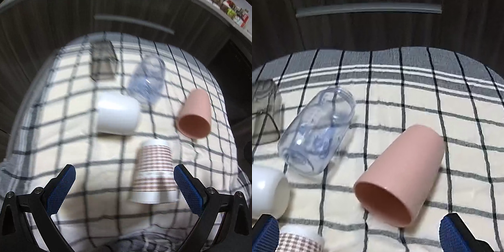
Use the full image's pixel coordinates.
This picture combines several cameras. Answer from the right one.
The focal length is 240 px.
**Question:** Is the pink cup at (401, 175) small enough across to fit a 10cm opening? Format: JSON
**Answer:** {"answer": true}

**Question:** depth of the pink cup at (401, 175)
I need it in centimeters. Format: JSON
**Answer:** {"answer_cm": 23.4}

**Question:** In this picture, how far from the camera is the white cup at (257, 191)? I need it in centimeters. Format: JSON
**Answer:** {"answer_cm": 25.2}

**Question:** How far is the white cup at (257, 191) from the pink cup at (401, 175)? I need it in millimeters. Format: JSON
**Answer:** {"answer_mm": 157}

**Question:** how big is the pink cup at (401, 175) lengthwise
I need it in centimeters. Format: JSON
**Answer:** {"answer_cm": 12.2}

